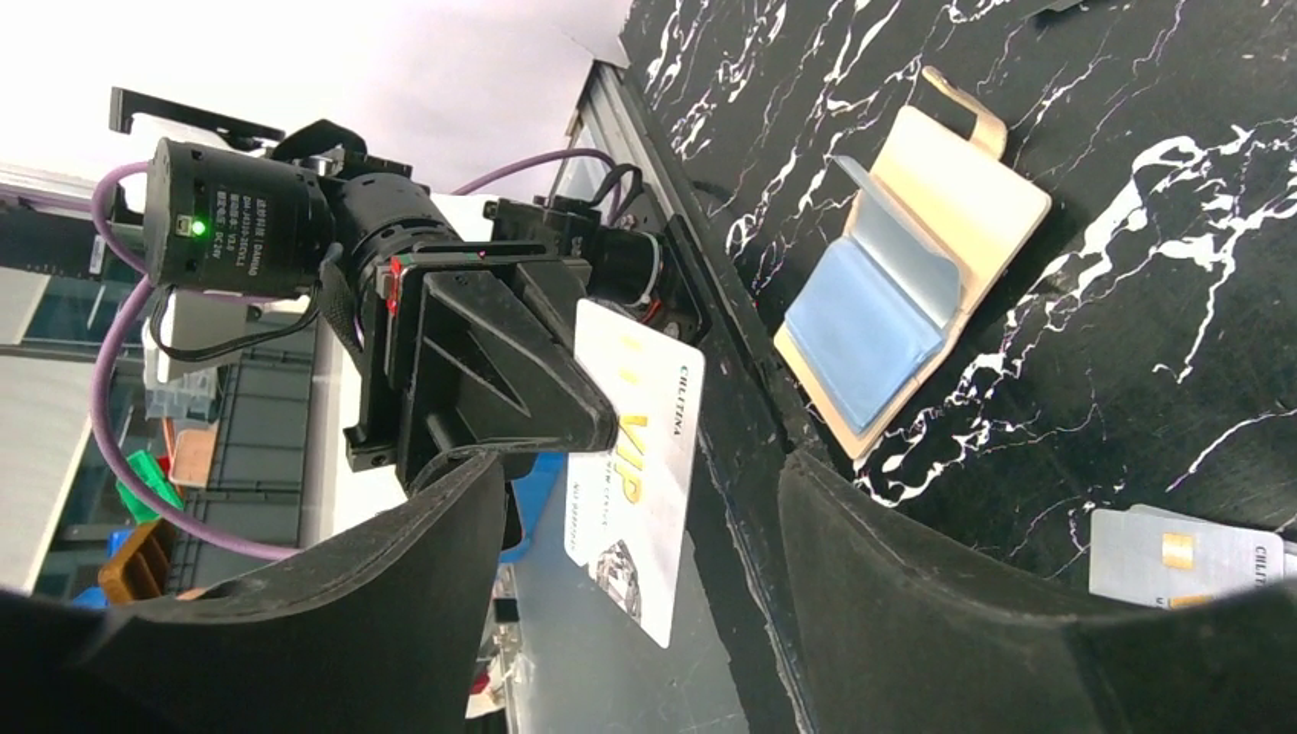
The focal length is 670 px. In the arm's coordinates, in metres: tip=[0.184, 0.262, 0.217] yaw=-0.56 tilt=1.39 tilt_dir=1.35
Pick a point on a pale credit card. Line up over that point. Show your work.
Pale credit card: at (627, 482)
Where the gripper would land: (1101, 503)
Error right in the picture ~ -0.031 m
Error up in the picture ~ 0.001 m
Picture right, in the arm's axes = (cos(yaw), sin(yaw)) = (cos(-0.56), sin(-0.56)) = (0.847, -0.531)
Picture up, in the arm's axes = (-sin(yaw), cos(yaw)) = (0.531, 0.847)
Move = error right * picture right + error up * picture up = -0.031 * (0.847, -0.531) + 0.001 * (0.531, 0.847) = (-0.026, 0.017) m
New position = tip + move = (0.184, 0.262) + (-0.026, 0.017) = (0.158, 0.279) m
Length of the move = sqrt((-0.026)**2 + 0.017**2) = 0.031 m
Lined up before the move (within 0.02 m)? 0.031 >= 0.02, so no
